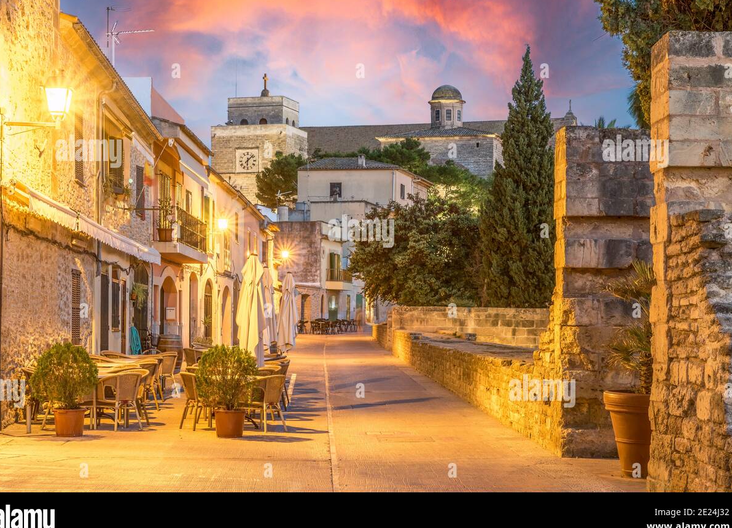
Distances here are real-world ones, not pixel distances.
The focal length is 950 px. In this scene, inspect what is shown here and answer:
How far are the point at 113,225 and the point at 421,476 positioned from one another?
472 inches

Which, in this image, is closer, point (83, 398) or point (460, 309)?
point (83, 398)

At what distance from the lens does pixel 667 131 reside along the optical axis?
325 inches

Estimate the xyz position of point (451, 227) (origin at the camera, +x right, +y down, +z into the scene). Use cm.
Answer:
(352, -149, 3917)

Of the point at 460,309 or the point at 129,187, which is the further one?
the point at 460,309

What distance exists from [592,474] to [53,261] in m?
8.84

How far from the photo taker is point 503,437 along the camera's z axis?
11.9m

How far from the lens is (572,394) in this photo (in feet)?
34.3

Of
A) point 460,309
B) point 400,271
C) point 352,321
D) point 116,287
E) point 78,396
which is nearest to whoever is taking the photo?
point 78,396

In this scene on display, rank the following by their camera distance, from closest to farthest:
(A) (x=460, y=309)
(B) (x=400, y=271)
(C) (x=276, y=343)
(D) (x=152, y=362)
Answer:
(D) (x=152, y=362), (C) (x=276, y=343), (A) (x=460, y=309), (B) (x=400, y=271)

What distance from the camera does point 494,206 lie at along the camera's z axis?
120 feet

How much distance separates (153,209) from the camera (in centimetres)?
2248

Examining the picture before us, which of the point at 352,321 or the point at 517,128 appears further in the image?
the point at 352,321

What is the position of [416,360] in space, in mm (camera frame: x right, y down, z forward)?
(1325, 2552, 25237)

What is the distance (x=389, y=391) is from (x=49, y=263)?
23.3ft

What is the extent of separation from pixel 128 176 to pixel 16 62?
8.00m

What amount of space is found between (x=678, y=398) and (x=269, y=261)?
45622mm

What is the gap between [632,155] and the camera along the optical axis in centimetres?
1100

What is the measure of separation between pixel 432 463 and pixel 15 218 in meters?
6.36

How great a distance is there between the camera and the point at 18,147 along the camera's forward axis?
41.1 feet

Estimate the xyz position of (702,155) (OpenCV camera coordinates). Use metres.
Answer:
(2.91, -0.94, 8.26)

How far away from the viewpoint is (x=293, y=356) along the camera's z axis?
31392mm

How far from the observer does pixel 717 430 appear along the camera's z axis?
6.57m
